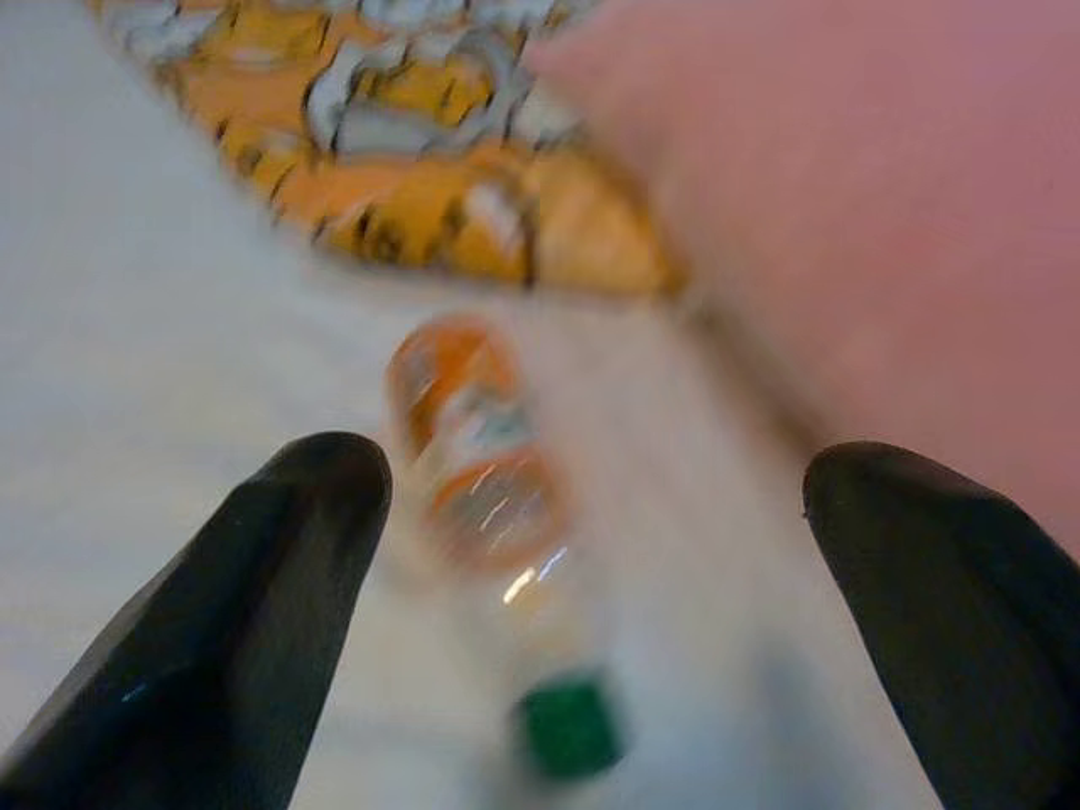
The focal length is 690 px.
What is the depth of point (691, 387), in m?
0.328
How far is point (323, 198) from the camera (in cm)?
44.1
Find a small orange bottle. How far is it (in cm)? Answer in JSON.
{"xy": [481, 464], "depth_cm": 25.4}
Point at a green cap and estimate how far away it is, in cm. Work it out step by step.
Position in the image: (566, 728)
Edges: (549, 680), (585, 779)
Apparent size = sqrt((585 - 549)^2 + (779 - 680)^2) = 105 px
Real size ≈ 3.0 cm
Depth = focal length * real size / apparent size = 690 * 3.0 / 105 = 19.7 cm
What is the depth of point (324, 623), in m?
0.079
